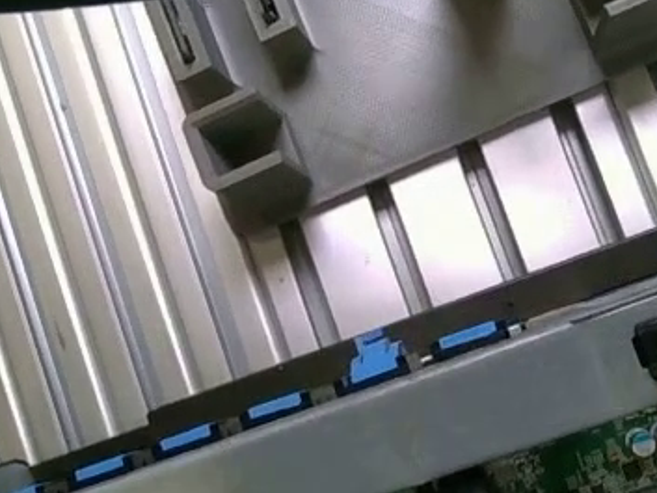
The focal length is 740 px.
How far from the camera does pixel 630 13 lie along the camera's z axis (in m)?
0.244

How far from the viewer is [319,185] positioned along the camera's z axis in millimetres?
298

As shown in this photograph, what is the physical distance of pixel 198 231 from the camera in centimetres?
31.3

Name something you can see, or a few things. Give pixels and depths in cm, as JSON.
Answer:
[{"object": "grey fixture", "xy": [432, 45], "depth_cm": 29.2}]

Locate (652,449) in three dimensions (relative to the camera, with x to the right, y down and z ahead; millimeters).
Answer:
(110, 69, 236)

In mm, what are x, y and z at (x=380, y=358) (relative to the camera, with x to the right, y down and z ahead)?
(11, 23, 148)

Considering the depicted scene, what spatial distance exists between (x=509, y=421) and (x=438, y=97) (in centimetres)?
19.8

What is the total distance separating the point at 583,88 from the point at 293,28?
113 mm

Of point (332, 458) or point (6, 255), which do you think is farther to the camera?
point (6, 255)

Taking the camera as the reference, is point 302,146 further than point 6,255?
No

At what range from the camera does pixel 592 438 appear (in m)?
0.250

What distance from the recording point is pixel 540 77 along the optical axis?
28.3 centimetres

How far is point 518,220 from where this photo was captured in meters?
0.283

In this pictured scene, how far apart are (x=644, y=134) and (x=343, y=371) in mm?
147

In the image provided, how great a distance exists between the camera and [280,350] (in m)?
0.299

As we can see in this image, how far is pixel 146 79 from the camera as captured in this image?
0.325 metres

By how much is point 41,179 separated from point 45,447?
0.116 metres

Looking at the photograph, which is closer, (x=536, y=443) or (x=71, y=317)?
(x=536, y=443)
